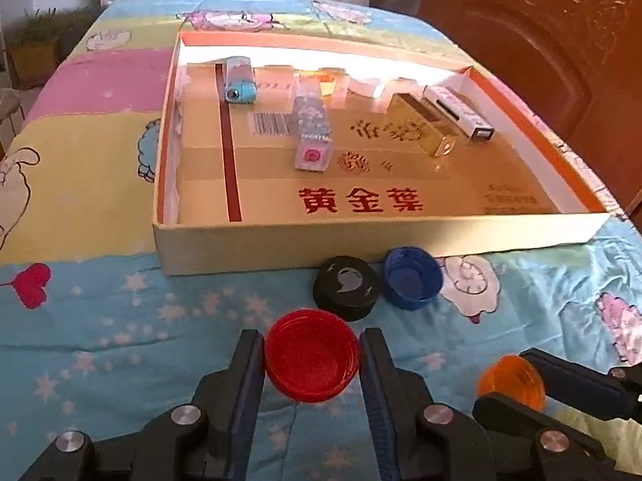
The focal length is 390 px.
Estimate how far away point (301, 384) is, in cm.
11.8
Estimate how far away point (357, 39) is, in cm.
43.6
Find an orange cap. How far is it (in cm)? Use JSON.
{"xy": [513, 376], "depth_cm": 14.2}
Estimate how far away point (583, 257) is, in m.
0.23
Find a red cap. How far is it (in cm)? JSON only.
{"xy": [311, 350], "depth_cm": 12.4}
